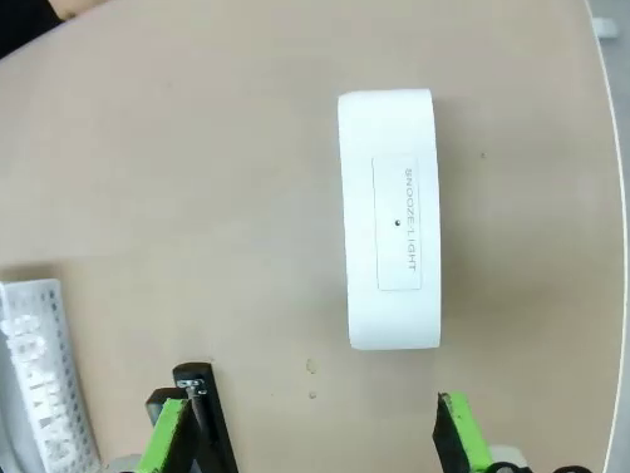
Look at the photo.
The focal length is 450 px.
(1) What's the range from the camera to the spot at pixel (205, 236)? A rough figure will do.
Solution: About 0.32 m.
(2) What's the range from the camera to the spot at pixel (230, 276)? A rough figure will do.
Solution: About 0.32 m.
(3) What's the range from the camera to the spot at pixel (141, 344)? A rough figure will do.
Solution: About 0.34 m.
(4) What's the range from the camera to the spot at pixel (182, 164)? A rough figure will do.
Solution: About 0.32 m.
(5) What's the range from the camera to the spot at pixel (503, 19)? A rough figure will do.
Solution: About 0.26 m.
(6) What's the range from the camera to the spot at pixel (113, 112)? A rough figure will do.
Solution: About 0.33 m.
